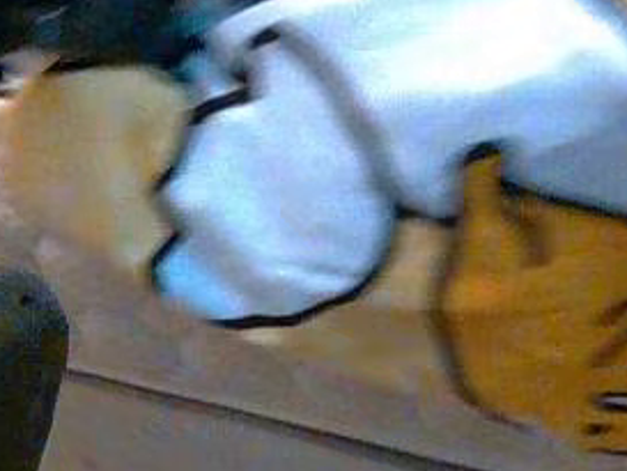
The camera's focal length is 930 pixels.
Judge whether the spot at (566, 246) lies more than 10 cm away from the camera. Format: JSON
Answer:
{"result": true}
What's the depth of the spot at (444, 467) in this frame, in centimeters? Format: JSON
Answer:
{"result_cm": 49.5}
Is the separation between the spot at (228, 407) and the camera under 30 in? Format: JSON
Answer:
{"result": true}
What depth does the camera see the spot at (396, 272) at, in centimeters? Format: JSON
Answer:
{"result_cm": 32.0}
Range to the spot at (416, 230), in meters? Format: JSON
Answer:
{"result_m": 0.306}
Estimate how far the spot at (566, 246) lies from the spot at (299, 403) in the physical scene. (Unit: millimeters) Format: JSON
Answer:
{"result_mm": 241}
